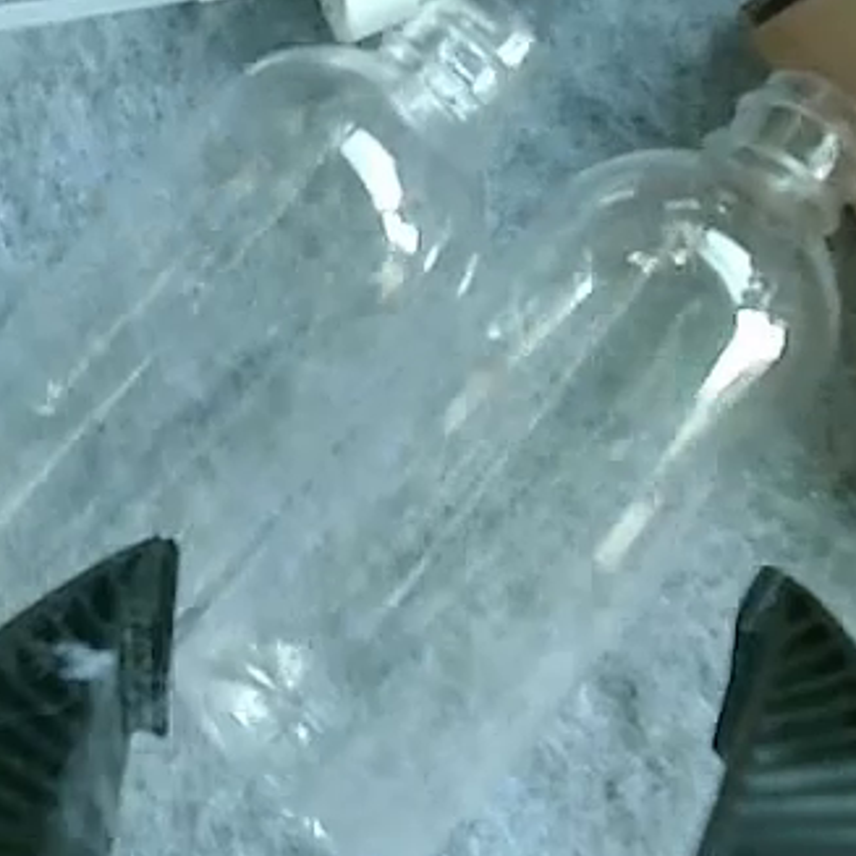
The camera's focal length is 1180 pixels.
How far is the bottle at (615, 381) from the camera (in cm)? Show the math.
Actual size ~ 12.5 cm
Endpoints: (276, 791), (849, 99)
Size in the image = sqrt((849 - 276)**2 + (791 - 99)**2) = 898 px
Distance from the camera = focal length * actual size / size in the image = 1180 * 12.5 / 898 = 16.4 cm
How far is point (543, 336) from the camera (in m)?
0.174
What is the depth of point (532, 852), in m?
0.176
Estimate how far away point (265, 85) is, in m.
0.173
